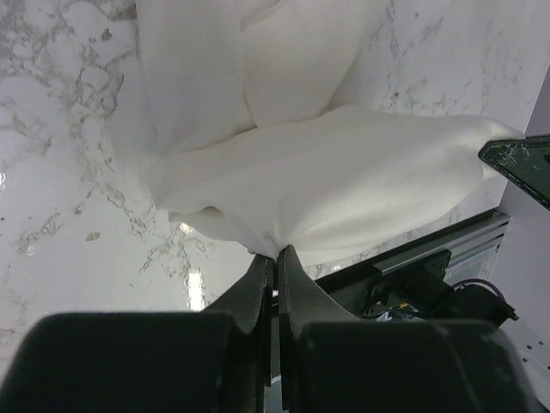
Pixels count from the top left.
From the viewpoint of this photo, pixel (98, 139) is 243 mm away.
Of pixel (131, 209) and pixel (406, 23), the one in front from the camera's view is pixel (131, 209).
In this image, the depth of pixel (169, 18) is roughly 231 mm.
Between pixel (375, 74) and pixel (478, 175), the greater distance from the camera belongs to pixel (375, 74).
